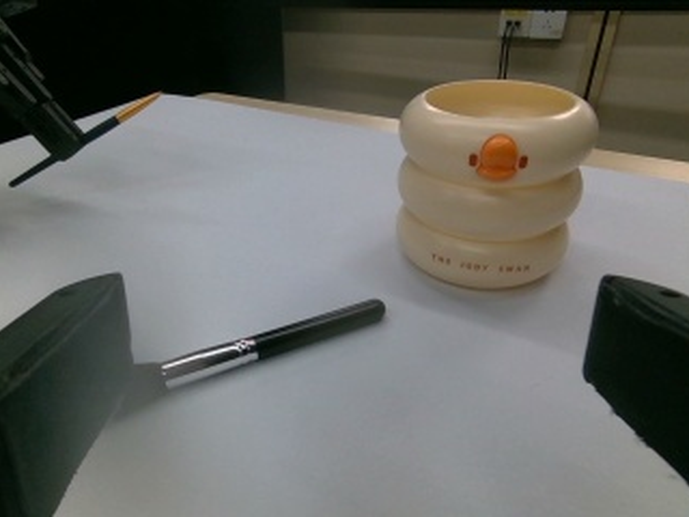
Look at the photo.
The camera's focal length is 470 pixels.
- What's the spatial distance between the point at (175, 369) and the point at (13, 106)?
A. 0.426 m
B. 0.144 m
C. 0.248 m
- C. 0.248 m
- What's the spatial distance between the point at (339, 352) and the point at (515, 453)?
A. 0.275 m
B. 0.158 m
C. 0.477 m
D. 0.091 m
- D. 0.091 m
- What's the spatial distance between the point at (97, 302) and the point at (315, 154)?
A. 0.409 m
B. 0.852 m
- A. 0.409 m
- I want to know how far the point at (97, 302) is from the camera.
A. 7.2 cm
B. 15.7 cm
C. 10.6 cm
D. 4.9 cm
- A. 7.2 cm
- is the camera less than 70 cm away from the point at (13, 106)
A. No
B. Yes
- B. Yes
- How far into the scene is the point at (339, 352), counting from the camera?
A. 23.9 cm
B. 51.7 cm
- A. 23.9 cm
